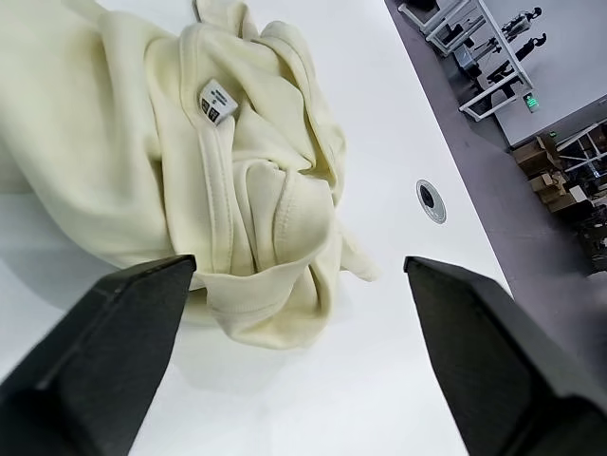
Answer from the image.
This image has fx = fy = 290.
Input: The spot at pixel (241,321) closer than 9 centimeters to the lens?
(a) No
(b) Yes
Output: (a) No
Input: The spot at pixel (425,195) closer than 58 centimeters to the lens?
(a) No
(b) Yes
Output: (b) Yes
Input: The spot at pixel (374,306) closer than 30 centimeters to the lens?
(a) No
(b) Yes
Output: (b) Yes
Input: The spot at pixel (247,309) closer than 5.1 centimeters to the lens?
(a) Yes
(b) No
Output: (b) No
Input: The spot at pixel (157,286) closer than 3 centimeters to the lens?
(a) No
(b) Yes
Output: (a) No
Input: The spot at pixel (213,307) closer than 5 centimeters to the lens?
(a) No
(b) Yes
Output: (a) No
